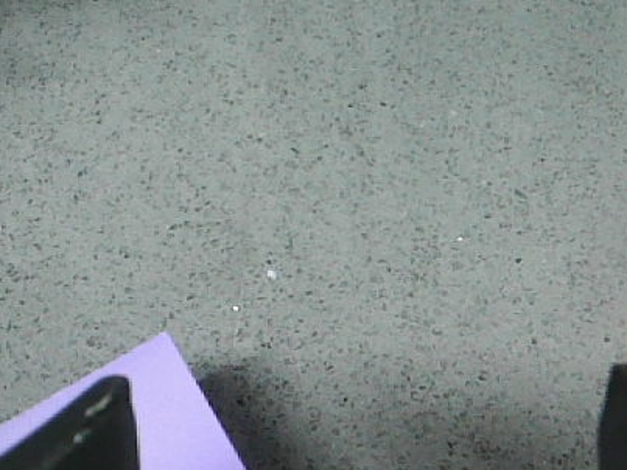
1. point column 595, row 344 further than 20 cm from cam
yes
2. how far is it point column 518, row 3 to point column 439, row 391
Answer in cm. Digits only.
21.1
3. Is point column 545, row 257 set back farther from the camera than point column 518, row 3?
no
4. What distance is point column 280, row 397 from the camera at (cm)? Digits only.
30.6
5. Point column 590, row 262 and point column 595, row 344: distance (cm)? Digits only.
3.7
